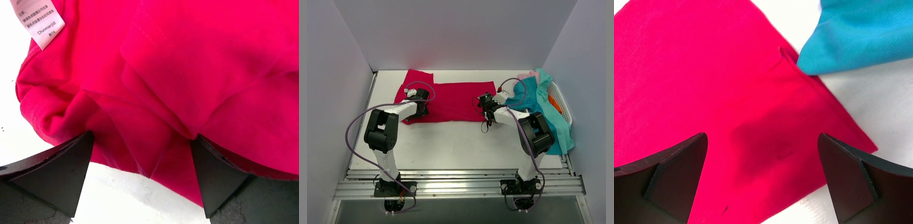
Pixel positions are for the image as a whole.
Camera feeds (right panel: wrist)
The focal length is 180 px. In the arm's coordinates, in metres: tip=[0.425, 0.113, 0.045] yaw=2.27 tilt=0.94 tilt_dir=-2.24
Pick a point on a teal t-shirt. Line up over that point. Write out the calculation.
Teal t-shirt: at (861, 32)
Going straight down, the gripper lands at: (769, 131)
Offset right in the picture: about 0.076 m
Offset up in the picture: about 0.073 m
Picture right, in the arm's axes = (cos(yaw), sin(yaw)) = (cos(2.27), sin(2.27)) = (-0.644, 0.765)
Picture up, in the arm's axes = (-sin(yaw), cos(yaw)) = (-0.765, -0.644)
Move = offset right * picture right + offset up * picture up = 0.076 * (-0.644, 0.765) + 0.073 * (-0.765, -0.644) = (-0.105, 0.011) m
Target = tip + move = (0.425, 0.113) + (-0.105, 0.011) = (0.320, 0.124) m
Distance to move = sqrt((-0.105)^2 + 0.011^2) = 0.106 m
Lined up already (within 0.02 m)? 0.106 >= 0.02, so no
